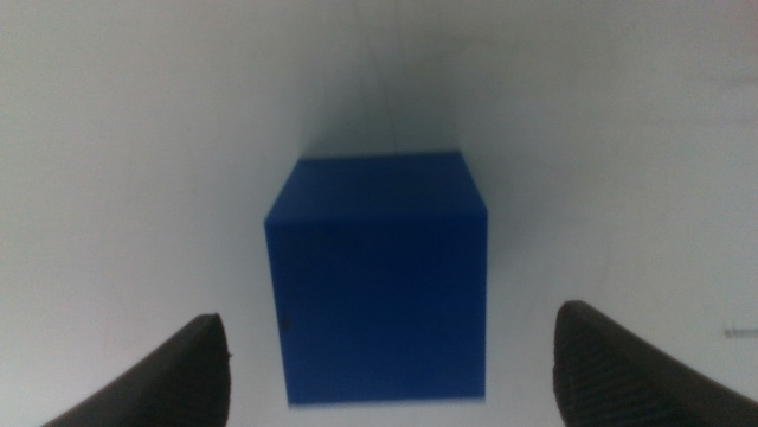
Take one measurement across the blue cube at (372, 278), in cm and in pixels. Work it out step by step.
True span ~ 5.1 cm
Edges: (273, 282), (485, 274)
Apparent span = sqrt((485 - 273)**2 + (282 - 274)**2) = 212 px
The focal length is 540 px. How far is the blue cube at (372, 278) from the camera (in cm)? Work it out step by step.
Distance from the camera = focal length * true span / apparent span = 540 * 5.1 / 212 = 13.0 cm
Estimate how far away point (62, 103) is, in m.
0.163
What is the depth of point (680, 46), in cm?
15.4
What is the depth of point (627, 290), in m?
0.180
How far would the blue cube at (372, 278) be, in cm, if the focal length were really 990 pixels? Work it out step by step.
Distance from the camera = focal length * true span / apparent span = 990 * 5.1 / 212 = 23.8 cm
